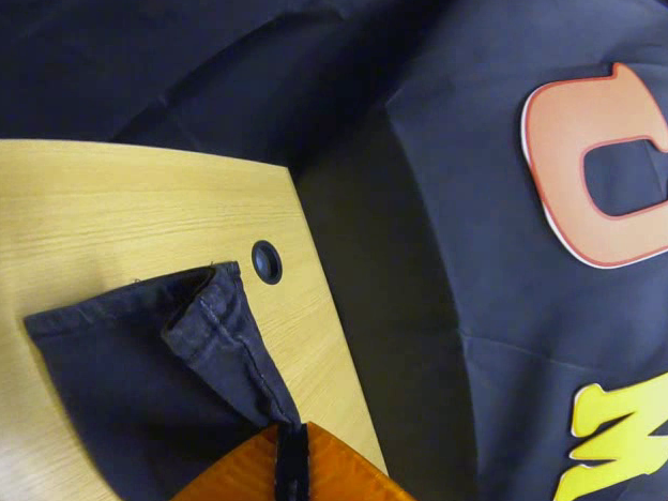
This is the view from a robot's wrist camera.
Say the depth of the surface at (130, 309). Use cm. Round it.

17

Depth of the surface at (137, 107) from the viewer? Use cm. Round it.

46

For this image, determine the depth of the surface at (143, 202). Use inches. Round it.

10

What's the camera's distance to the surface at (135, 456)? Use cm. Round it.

14

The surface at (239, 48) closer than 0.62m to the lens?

yes

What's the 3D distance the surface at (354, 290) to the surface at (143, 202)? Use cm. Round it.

31

